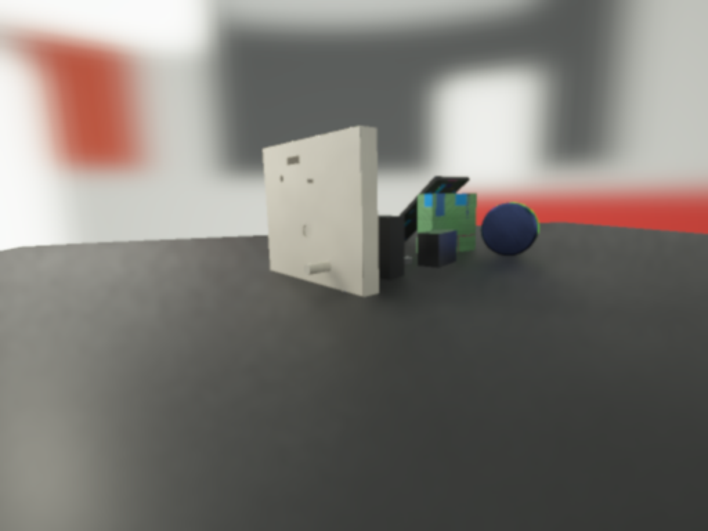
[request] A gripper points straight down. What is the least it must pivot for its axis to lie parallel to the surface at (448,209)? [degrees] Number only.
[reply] 0
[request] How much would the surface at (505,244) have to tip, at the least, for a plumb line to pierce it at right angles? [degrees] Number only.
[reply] 90
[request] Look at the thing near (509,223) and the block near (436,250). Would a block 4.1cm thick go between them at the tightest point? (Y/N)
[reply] Y
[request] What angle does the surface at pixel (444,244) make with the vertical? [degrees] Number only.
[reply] 0
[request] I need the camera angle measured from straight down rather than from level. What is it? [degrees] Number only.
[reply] 80
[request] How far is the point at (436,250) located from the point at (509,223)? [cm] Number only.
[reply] 15.7
